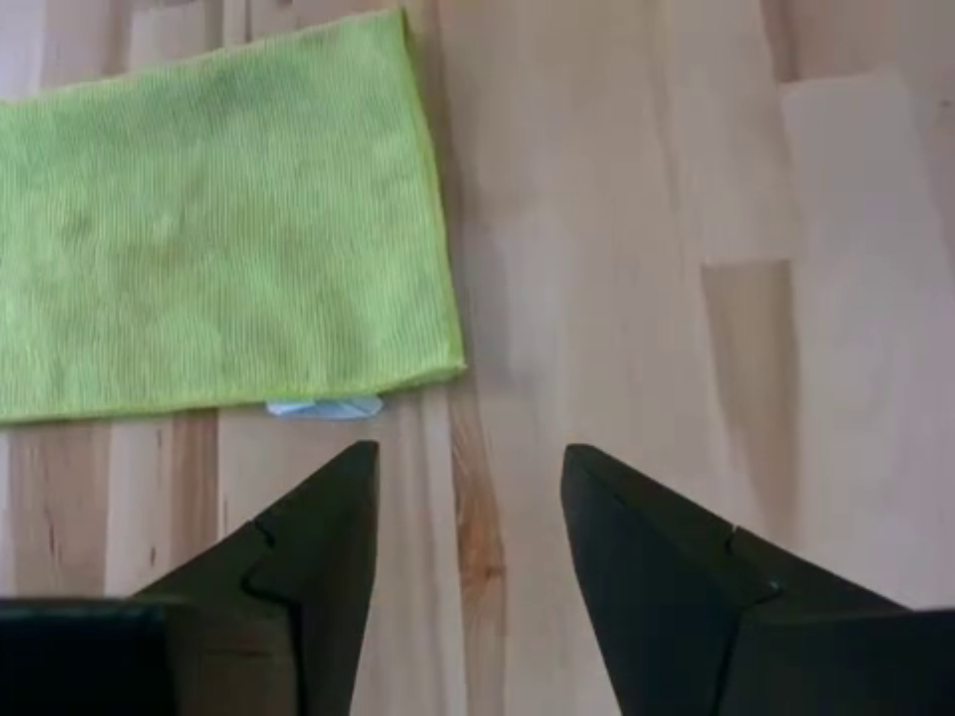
To point my fingers straight at the green towel at (x=148, y=241), up or down in my image? Up.
How far laterally do the gripper fingers have to travel to be aligned with the green towel at (x=148, y=241)? No need to be exact. Left: 12 centimeters.
Distance of the green towel at (x=148, y=241) from the lens? No need to be exact. About 25 centimeters.
